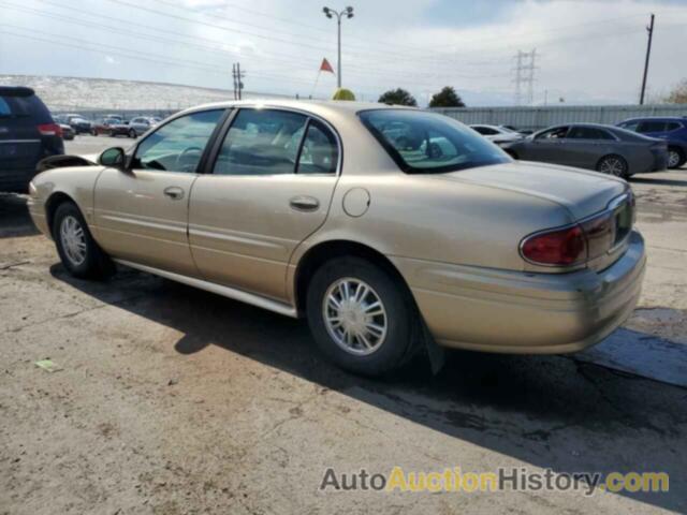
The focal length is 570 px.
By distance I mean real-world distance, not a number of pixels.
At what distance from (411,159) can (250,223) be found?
3.46 feet

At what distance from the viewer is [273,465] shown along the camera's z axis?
2539 mm

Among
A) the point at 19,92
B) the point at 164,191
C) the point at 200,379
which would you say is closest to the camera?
the point at 200,379

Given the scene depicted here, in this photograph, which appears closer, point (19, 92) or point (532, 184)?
point (532, 184)

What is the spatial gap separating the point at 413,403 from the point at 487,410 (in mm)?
387

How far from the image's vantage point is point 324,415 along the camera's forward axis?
294 centimetres

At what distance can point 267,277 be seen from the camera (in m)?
3.54

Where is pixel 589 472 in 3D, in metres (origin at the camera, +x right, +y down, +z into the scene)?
(1.07, 0.94, 2.49)

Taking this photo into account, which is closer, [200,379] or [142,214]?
[200,379]

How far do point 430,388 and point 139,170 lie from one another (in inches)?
106

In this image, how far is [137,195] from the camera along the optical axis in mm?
4211

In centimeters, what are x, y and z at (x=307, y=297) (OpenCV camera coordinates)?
(-22, 24, 345)

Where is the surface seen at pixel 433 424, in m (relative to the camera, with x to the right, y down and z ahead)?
(0.45, 0.84, 2.87)

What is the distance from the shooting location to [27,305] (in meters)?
4.53

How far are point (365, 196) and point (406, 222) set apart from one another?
29cm

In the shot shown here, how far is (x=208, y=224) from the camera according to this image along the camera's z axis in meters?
3.75

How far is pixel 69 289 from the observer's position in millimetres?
4910

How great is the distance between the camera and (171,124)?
14.0ft

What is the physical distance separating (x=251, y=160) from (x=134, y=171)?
46.9 inches

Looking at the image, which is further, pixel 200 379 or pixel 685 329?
pixel 685 329

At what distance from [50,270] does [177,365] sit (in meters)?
2.72

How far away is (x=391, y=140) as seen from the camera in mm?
3297

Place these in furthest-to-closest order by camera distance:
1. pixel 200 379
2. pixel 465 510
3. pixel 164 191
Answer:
pixel 164 191
pixel 200 379
pixel 465 510
